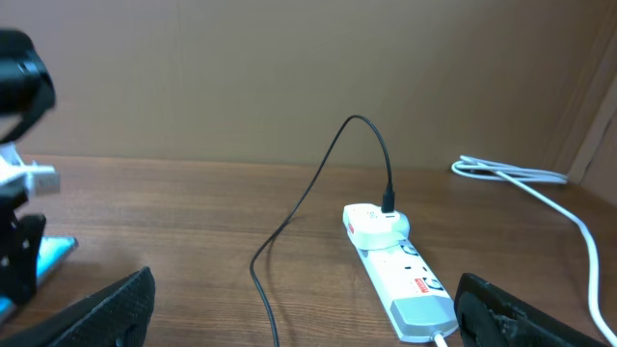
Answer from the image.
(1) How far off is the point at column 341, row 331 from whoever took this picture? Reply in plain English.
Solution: 29.6 centimetres, roughly.
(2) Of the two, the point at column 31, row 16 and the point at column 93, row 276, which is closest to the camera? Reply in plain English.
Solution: The point at column 93, row 276 is nearer.
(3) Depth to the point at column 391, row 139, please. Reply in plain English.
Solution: Estimated at 63.2 centimetres.
